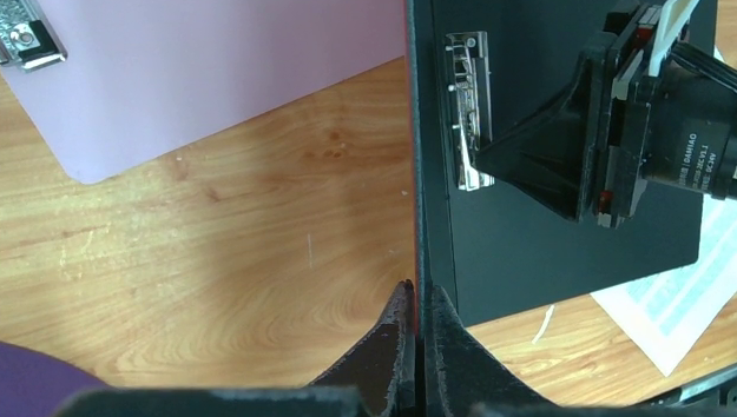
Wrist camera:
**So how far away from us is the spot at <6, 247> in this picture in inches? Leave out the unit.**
11.1

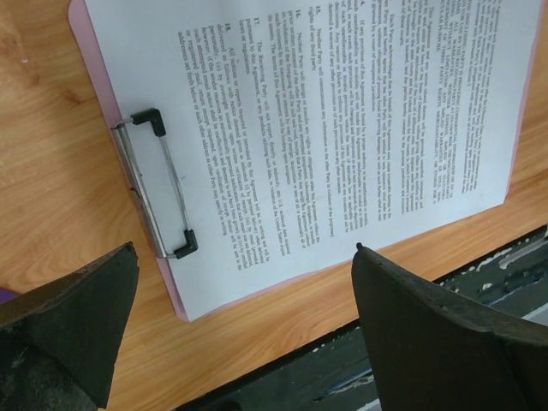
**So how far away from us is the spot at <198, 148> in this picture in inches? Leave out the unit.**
8.8

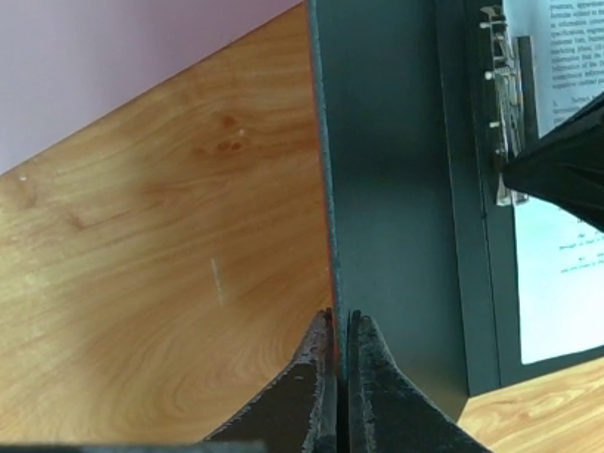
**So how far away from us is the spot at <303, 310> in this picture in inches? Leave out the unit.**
12.2

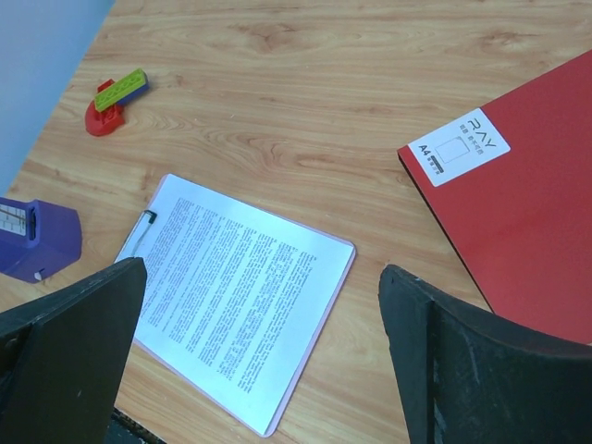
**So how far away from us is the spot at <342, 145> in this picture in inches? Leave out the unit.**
19.1

